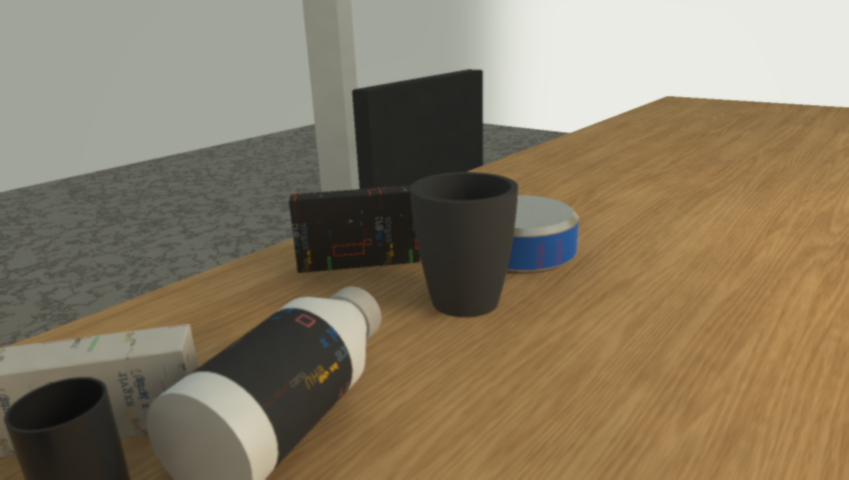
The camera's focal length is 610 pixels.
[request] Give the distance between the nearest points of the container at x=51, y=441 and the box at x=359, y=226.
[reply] 0.210 metres
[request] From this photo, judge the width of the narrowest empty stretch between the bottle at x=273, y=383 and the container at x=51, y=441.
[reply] 0.010 metres
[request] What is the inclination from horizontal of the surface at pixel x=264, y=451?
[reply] 86°
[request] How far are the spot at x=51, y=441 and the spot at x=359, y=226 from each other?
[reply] 0.259 metres
